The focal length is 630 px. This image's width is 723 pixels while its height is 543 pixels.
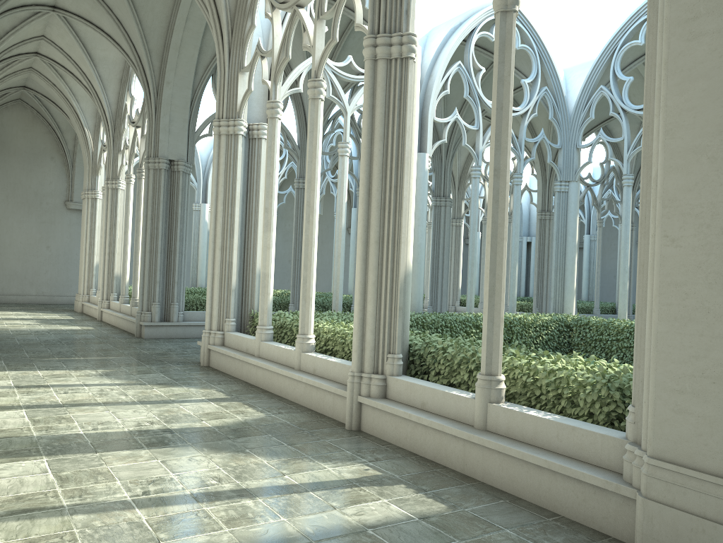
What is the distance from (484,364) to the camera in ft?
17.0

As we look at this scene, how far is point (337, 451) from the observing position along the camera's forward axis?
5.61m

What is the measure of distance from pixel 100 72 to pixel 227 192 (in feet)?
30.9

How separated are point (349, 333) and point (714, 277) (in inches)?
188

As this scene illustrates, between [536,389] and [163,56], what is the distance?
11923mm

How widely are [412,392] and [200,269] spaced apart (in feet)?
60.8

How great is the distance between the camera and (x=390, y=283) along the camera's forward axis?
638cm

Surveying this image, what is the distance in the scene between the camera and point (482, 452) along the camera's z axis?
4.94 m

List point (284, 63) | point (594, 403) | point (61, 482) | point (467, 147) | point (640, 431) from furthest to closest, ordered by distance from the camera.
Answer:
1. point (467, 147)
2. point (284, 63)
3. point (594, 403)
4. point (61, 482)
5. point (640, 431)

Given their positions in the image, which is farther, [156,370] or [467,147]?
[467,147]

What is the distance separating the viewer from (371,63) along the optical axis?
6.47 m

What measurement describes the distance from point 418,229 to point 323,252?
62.9 ft

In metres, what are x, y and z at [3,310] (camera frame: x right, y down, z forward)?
(-11.69, 1.26, 20.43)

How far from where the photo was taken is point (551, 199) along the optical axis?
2129 cm

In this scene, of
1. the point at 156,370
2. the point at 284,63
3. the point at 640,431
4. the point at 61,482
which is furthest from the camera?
the point at 156,370

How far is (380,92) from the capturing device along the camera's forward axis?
254 inches

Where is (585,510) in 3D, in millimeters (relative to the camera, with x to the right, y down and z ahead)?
(1474, 1572, 4118)

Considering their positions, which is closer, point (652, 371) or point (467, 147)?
point (652, 371)

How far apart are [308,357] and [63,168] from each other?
21013 millimetres

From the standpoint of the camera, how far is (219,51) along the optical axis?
1038 cm

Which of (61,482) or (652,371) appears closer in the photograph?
(652,371)

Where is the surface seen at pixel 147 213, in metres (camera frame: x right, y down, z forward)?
(-4.87, -1.31, 14.24)

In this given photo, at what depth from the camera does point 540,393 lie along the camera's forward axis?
535 centimetres
